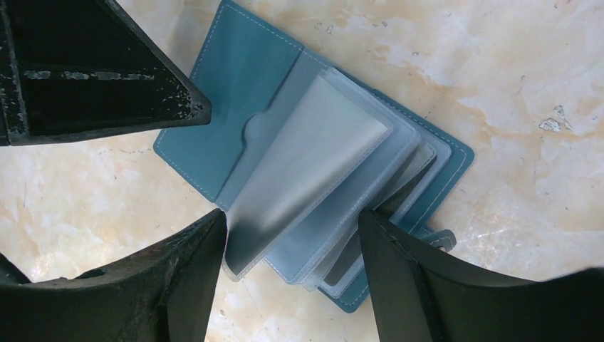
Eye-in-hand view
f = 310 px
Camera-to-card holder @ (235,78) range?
17.6 centimeters
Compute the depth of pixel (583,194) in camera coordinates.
13.3 centimeters
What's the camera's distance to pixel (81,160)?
22.3 centimeters
